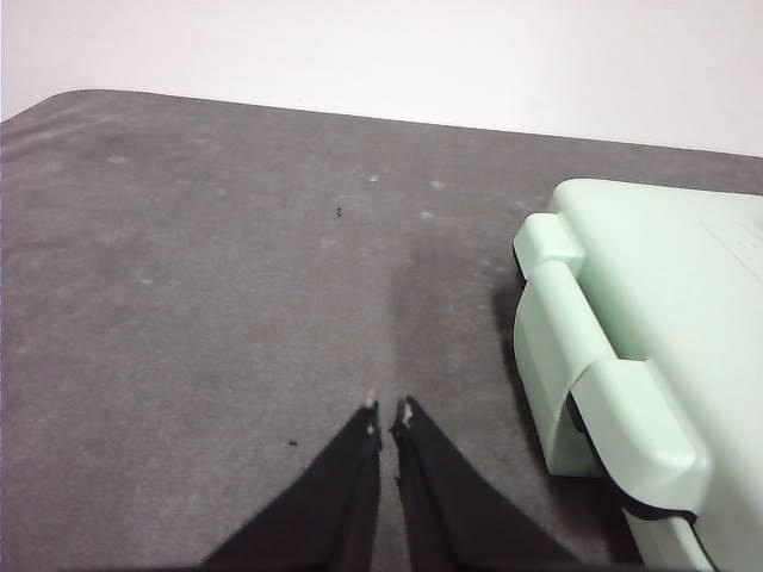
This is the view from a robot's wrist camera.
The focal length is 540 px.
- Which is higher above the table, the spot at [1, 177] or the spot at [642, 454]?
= spot at [642, 454]
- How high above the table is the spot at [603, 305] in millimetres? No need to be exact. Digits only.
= 73
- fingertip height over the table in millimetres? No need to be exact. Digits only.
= 114
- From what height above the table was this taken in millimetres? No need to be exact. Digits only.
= 207
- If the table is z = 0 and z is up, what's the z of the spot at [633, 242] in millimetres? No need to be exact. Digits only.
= 88
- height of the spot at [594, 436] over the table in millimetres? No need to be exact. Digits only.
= 62
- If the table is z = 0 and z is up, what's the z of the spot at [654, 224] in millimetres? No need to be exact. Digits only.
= 88
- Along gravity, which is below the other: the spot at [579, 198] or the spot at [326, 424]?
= spot at [326, 424]
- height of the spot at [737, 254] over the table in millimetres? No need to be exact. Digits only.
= 89
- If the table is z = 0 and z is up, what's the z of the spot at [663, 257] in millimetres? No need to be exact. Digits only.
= 88
